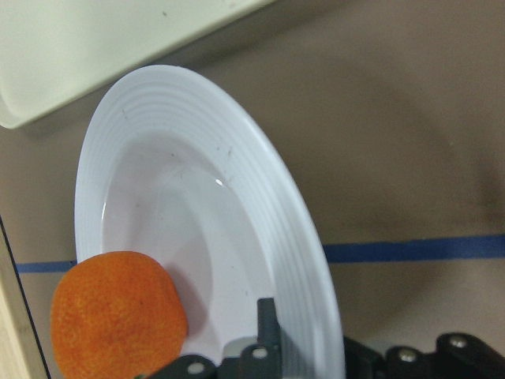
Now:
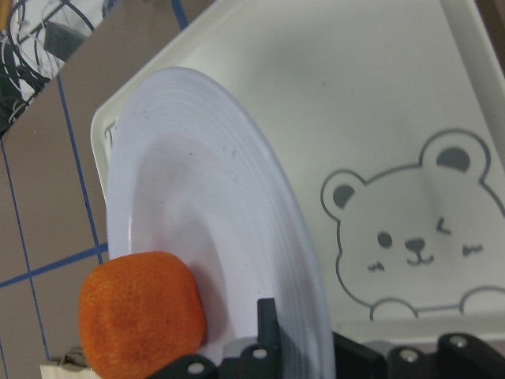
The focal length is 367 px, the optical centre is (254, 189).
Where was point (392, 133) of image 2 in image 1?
out of view
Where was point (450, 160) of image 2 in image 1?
out of view
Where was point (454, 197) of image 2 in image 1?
out of view
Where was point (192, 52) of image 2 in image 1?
out of view
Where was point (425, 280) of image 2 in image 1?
out of view
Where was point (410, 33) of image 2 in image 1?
out of view
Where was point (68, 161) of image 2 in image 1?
out of view
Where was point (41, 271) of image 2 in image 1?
out of view
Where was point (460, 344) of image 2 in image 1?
on the gripper
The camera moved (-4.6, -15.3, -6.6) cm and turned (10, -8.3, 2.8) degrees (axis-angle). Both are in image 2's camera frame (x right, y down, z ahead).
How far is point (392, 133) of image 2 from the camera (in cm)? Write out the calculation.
In image 1: out of view, so can't triangulate
Depth by eye ≈ 22.4 cm
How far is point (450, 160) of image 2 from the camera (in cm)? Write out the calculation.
In image 1: out of view, so can't triangulate
Depth by eye ≈ 20.5 cm
